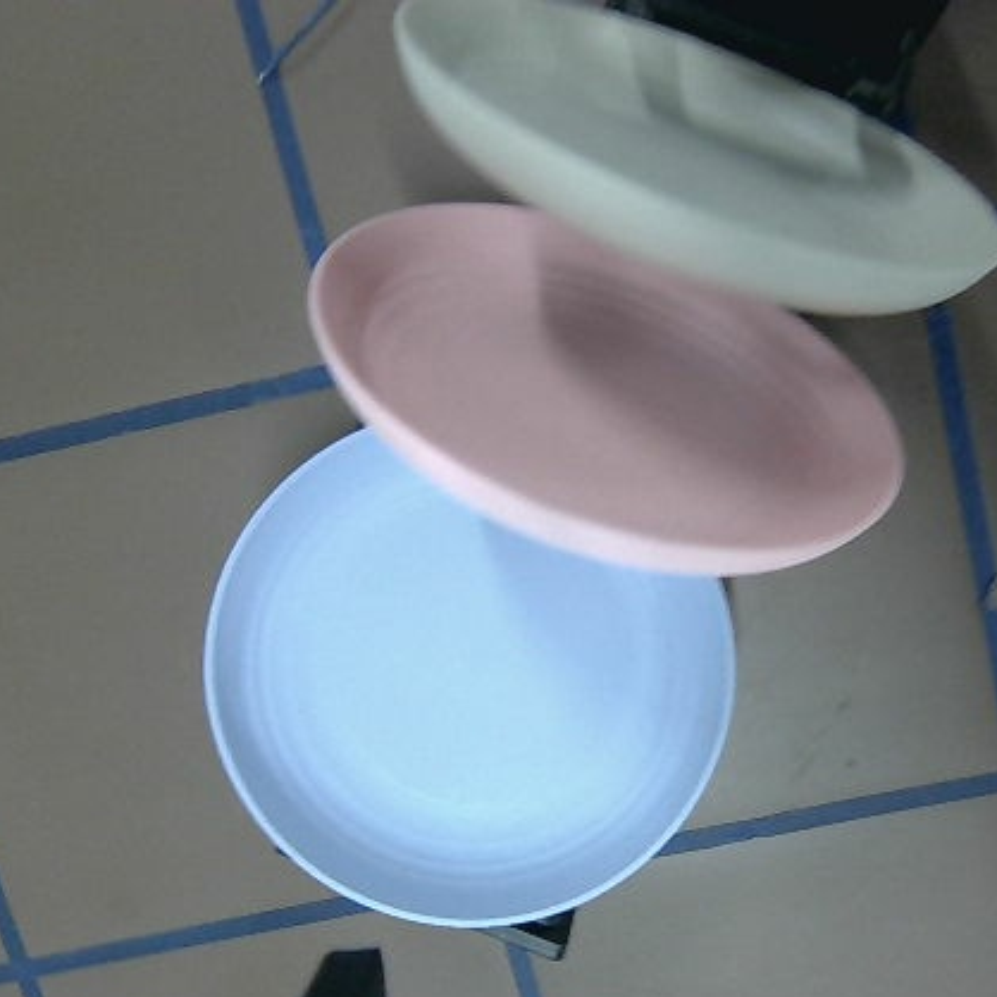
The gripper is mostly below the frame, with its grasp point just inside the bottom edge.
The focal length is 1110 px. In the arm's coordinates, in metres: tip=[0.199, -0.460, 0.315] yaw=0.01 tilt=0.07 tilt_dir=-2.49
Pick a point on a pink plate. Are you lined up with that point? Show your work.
Pink plate: at (635, 416)
Where the gripper would land: (703, 610)
Offset right in the picture ≈ -0.022 m
Offset up in the picture ≈ 0.078 m
Picture right, in the arm's axes = (cos(yaw), sin(yaw)) = (cos(0.01), sin(0.01)) = (1.000, 0.010)
Picture up, in the arm's axes = (-sin(yaw), cos(yaw)) = (-0.010, 1.000)
Move = offset right · picture right + offset up · picture up = -0.022 · (1.000, 0.010) + 0.078 · (-0.010, 1.000) = (-0.023, 0.078) m
New position = tip + move = (0.199, -0.460) + (-0.023, 0.078) = (0.176, -0.382) m
Distance to move = √((-0.023)² + 0.078²) = 0.081 m
Lined up (within 0.02 m)? 0.081 ≥ 0.02, so no
